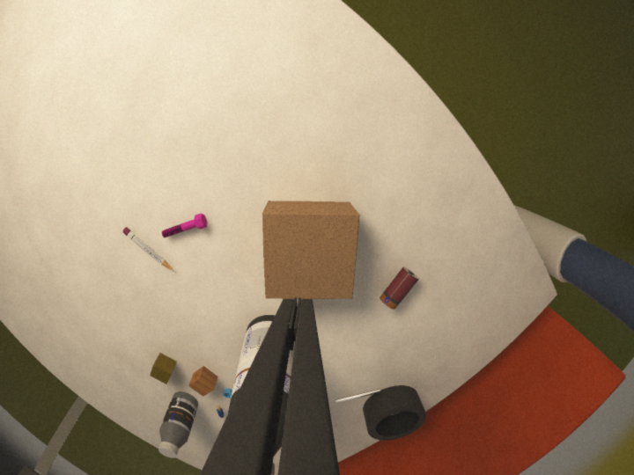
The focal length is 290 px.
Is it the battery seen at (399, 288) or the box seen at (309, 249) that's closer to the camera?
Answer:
The box
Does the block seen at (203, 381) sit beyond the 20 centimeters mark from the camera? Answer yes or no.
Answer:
Yes
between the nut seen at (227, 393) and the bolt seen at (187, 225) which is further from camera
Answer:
The nut
